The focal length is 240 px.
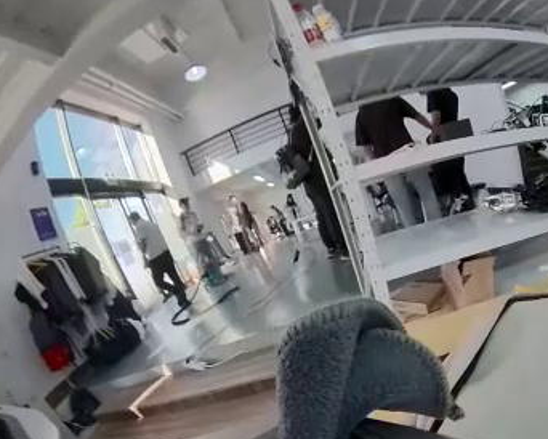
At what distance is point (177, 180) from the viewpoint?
6.65m

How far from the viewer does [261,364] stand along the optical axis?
131.4cm

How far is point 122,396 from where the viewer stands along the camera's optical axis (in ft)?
5.18

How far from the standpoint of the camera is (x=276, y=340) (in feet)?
4.97

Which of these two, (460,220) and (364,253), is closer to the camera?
(364,253)

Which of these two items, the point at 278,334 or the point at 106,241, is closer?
the point at 278,334

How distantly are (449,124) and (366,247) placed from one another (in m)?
0.58

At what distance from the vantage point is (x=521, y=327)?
13.6cm

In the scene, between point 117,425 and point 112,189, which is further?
point 112,189

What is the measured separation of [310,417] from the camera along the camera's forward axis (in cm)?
5.8

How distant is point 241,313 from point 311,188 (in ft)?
4.58

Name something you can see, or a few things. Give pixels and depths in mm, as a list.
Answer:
- cloth (340, 362): 63 mm

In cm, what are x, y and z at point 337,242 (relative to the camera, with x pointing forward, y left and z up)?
(264.6, -69.6, -24.1)

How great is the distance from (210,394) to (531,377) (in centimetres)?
157.5

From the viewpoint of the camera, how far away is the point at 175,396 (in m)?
1.30

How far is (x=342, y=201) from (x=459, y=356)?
1.23 meters

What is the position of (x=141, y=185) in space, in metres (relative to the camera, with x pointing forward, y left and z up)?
(5.642, 3.024, 0.900)

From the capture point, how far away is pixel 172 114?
673.4 cm
